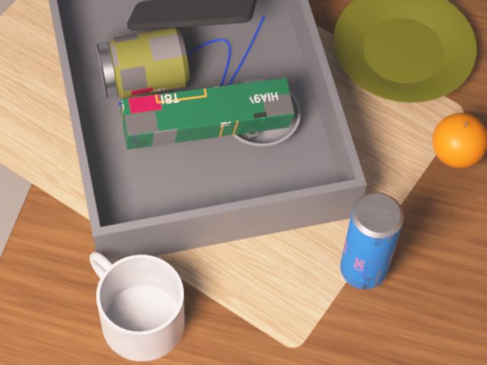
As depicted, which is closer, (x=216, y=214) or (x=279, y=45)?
(x=216, y=214)

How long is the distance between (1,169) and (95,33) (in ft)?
2.382

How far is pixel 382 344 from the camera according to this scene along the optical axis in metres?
1.296

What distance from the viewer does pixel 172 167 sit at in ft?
4.568

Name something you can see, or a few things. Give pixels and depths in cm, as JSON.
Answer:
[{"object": "phone", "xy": [189, 13], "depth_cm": 142.1}, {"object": "can", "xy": [370, 239], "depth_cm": 121.8}]

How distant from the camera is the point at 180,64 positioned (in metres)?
1.386

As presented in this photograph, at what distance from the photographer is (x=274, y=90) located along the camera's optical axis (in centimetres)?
136.7

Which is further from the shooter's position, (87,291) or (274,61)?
(274,61)

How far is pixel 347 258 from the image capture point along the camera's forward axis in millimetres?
1288

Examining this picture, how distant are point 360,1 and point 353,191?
302 millimetres

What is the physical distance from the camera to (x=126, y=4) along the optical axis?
1506mm

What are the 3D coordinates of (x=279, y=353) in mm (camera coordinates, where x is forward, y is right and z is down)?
(1287, 39, 184)

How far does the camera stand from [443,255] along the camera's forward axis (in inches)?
53.17

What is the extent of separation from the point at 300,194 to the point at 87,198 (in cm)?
22.9

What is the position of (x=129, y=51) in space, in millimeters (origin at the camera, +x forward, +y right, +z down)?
(1379, -131, -151)

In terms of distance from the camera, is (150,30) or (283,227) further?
(150,30)

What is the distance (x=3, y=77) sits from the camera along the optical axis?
57.11 inches

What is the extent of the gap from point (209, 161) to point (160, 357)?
0.246 metres
